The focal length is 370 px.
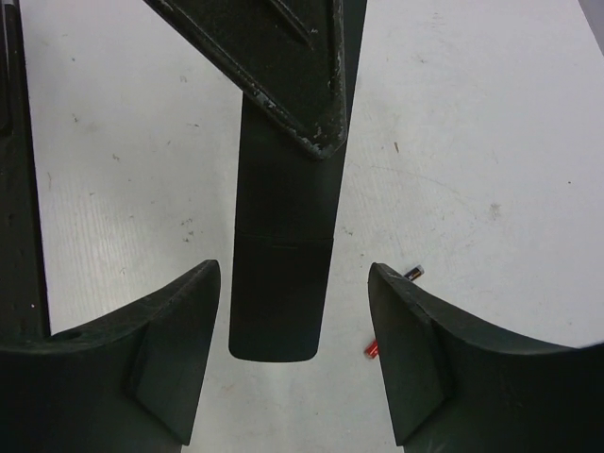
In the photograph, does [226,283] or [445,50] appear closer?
[226,283]

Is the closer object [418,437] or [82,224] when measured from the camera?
[418,437]

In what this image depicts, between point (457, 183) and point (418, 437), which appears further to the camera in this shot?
point (457, 183)

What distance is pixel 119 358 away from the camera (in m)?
0.067

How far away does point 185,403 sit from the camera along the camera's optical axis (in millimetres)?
107

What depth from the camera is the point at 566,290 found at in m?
0.399

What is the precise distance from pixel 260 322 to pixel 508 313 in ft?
1.087

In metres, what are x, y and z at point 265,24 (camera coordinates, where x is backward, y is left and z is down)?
(-0.111, 0.010, -0.061)

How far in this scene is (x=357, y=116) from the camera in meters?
0.401

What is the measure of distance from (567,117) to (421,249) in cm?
28.5

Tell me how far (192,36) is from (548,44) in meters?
0.567

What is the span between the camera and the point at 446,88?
1.434 ft

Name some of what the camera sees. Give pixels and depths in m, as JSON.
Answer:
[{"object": "flat black bar", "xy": [282, 236], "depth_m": 0.134}]

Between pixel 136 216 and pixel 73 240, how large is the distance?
0.177ft

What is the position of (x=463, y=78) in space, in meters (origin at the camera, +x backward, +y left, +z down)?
(-0.447, -0.199, -0.177)

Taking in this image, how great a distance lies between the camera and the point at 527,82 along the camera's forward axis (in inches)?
18.40

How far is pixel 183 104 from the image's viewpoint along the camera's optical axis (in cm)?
36.3

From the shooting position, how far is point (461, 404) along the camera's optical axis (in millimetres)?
68
